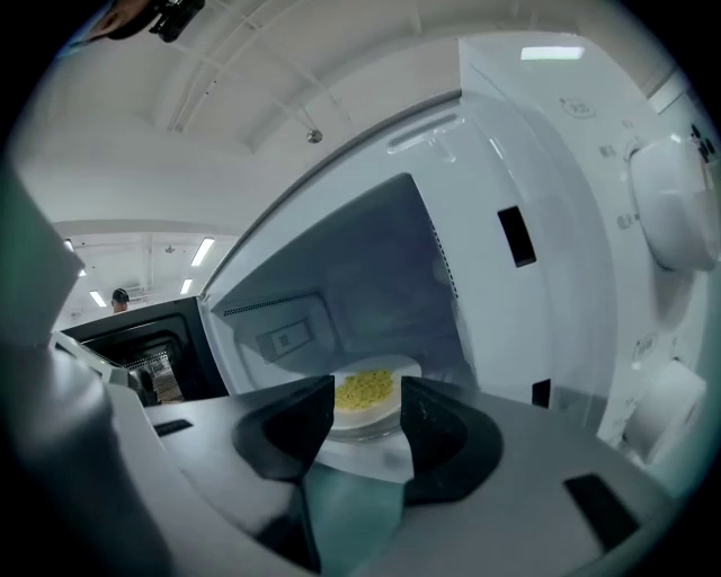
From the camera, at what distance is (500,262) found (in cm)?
5.7

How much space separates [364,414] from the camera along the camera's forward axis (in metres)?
0.15

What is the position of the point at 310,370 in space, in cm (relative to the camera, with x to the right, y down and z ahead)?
(-10.8, 16.1, 32.2)

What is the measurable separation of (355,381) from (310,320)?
21.5 centimetres

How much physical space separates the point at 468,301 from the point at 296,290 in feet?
1.05

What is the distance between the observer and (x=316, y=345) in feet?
1.25

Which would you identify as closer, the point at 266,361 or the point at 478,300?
the point at 478,300

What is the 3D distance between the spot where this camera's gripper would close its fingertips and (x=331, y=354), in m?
0.31

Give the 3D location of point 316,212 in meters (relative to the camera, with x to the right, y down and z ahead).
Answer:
(-0.027, -0.046, 0.091)

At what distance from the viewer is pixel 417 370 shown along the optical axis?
7.54 inches

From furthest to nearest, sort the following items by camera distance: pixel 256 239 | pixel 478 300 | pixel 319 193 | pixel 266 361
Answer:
1. pixel 266 361
2. pixel 256 239
3. pixel 319 193
4. pixel 478 300

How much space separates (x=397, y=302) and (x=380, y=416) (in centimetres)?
24.9

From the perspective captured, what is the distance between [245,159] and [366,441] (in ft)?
11.29

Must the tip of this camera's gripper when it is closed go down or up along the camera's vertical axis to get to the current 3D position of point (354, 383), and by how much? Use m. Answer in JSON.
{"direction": "down", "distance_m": 0.072}

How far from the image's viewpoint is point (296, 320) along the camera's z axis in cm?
36.0

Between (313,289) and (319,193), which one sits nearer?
(319,193)

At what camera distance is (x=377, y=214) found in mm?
104

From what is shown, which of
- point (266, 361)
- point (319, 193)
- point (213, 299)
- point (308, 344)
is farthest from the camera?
point (308, 344)

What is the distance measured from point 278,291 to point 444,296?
12.10 inches

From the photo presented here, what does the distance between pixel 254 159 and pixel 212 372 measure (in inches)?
131.62

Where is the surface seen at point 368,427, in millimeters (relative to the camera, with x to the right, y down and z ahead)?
(6, 128, 135)

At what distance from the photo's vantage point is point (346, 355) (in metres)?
0.40

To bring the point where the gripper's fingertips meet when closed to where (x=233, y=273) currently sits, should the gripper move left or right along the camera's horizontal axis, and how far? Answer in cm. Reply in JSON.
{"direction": "left", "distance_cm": 11.9}

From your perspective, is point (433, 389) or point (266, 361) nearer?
point (433, 389)

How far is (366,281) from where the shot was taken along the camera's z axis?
0.38m

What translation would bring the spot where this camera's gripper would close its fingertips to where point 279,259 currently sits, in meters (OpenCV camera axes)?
(-0.060, -0.079, 0.021)

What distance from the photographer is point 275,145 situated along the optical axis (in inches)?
79.23
